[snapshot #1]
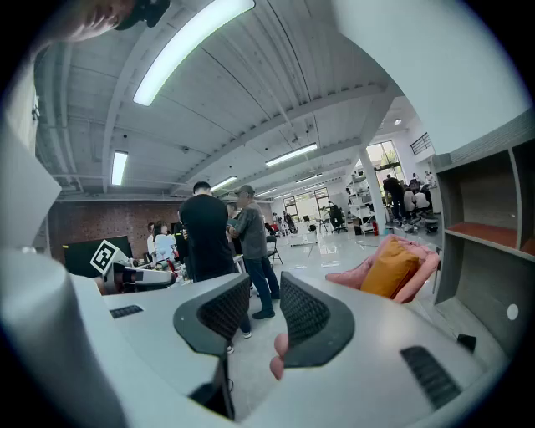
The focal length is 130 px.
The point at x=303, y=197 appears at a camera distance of 4.95 metres.
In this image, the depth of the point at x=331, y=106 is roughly 1.46 metres.
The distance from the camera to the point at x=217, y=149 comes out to 2.48 metres.
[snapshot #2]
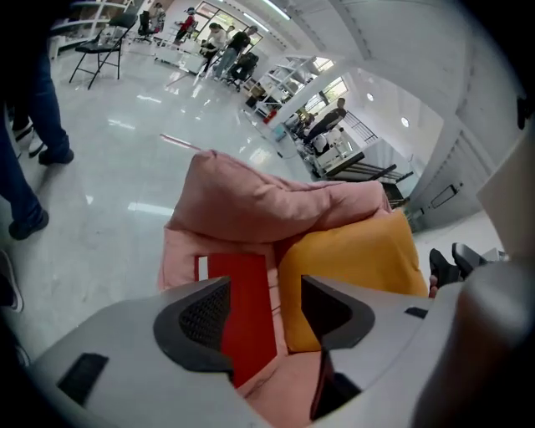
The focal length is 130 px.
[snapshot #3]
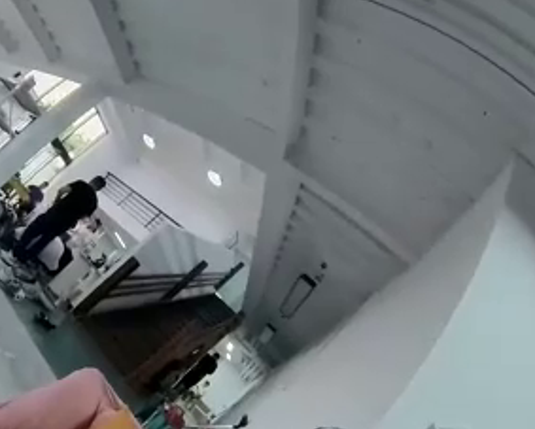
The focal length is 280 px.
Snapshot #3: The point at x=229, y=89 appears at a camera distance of 2.61 metres.
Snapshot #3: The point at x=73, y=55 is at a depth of 3.31 metres.
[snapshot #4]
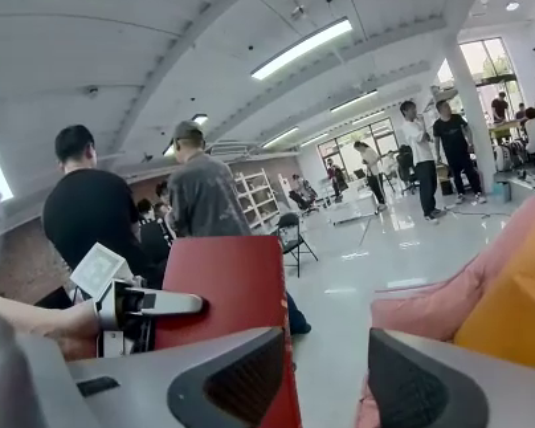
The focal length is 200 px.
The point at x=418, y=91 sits 3.74 metres from the camera.
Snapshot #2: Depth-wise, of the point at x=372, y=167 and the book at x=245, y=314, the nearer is the book at x=245, y=314.
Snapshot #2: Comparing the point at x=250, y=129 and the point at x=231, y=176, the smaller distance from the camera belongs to the point at x=231, y=176.
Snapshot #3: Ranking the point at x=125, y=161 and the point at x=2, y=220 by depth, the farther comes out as the point at x=125, y=161.
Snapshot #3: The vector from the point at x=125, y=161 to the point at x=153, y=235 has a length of 1.68 metres.
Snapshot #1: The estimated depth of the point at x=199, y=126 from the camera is 1.68 metres.
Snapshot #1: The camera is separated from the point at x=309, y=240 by 4.35 metres.
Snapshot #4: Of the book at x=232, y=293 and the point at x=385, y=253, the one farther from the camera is the point at x=385, y=253.
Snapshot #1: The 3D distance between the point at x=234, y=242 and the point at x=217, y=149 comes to 1.98 metres.
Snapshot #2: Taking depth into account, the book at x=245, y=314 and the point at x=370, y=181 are 0.64 metres apart.
